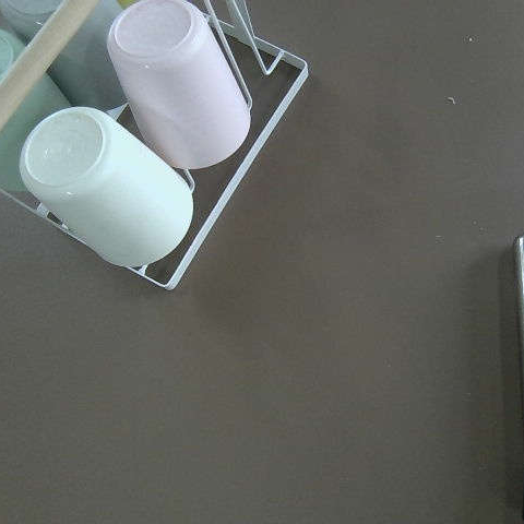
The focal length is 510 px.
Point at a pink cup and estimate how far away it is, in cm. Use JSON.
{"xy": [189, 109], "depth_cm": 30.0}
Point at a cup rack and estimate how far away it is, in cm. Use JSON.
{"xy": [260, 133], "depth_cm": 43.9}
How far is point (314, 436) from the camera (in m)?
0.380
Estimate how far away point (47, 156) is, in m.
0.263
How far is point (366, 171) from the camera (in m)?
0.429
